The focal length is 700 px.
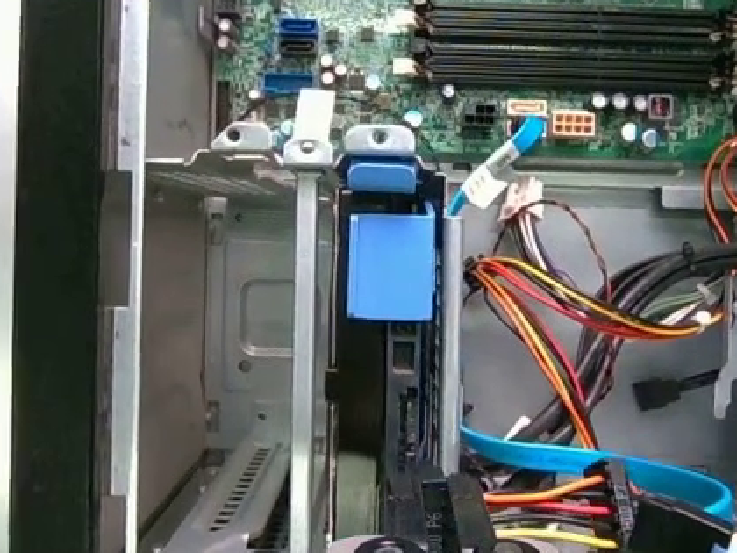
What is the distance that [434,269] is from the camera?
0.589 ft

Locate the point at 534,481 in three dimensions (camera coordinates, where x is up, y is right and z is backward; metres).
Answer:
(-0.073, 0.059, -0.249)

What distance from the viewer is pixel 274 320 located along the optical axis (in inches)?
13.19

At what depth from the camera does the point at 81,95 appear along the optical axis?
158 mm

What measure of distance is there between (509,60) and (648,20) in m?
0.067

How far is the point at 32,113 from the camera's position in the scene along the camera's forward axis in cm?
15.8

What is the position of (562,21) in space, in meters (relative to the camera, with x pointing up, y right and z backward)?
(0.115, 0.087, -0.303)

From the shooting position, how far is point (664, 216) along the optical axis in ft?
1.057

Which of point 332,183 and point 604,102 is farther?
point 604,102

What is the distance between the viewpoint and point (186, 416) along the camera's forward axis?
0.962 ft

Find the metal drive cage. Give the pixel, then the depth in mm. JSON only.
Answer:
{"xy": [246, 385], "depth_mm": 336}

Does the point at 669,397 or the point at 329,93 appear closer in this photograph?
the point at 329,93

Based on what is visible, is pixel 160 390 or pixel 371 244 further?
pixel 160 390

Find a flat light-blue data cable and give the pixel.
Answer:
[653, 476]

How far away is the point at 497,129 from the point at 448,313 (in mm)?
152

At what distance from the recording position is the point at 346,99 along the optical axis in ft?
1.019

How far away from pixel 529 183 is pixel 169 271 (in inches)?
6.32

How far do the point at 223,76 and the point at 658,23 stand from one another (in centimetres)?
19.9

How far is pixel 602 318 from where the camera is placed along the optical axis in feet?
0.830
